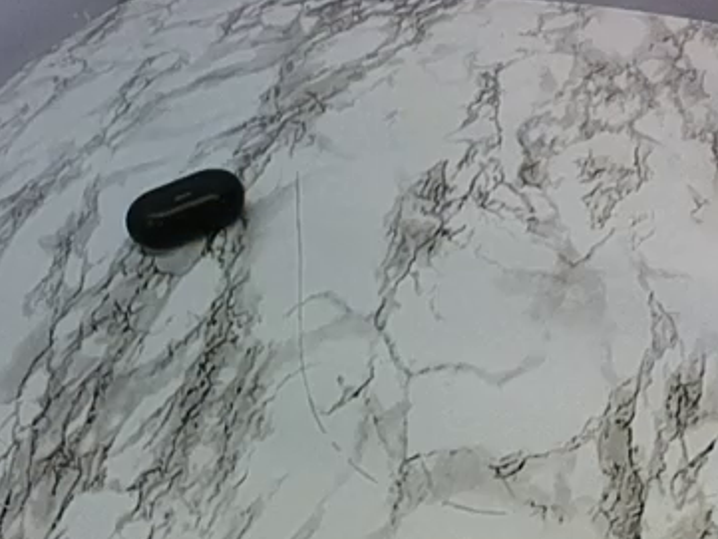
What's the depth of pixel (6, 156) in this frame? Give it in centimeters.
47.4 centimeters

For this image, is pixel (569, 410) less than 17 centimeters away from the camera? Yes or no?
no

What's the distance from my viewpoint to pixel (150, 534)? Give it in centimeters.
22.6 centimeters

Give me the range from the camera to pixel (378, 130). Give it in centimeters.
42.2 centimeters

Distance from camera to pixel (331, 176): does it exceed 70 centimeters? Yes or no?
no

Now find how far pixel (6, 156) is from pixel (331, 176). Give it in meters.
0.276 meters

